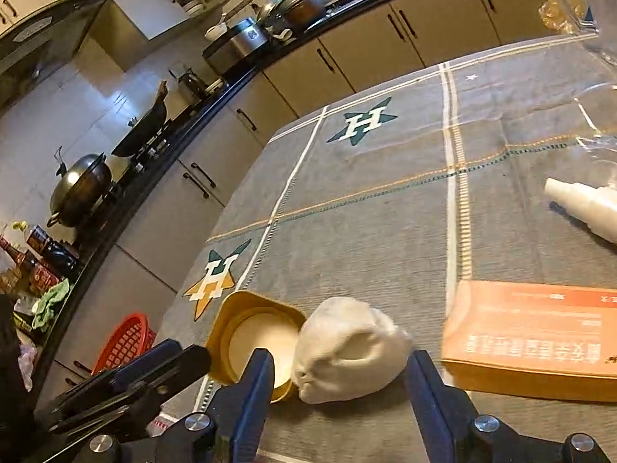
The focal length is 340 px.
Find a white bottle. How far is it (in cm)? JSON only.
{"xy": [616, 222], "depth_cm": 13.7}
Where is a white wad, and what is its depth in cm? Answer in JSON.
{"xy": [349, 356], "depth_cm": 15.4}
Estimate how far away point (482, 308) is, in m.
0.157
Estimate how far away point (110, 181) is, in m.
1.038
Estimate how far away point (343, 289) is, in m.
0.252
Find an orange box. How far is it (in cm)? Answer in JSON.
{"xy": [549, 343], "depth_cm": 12.5}
